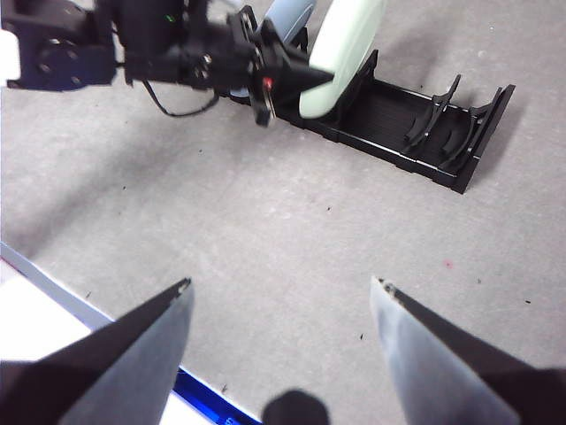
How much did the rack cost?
I can't tell the rack's price from a photo.
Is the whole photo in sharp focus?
No, the gripper fingers at the bottom edge are blurry.
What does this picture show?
A black robot arm reaches toward a pale plate standing in a black rack on a grey surface, with the camera's own gripper fingers at the bottom.
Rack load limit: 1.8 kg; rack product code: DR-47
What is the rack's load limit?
1.8 kg
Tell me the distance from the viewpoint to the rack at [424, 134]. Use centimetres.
50.9 cm
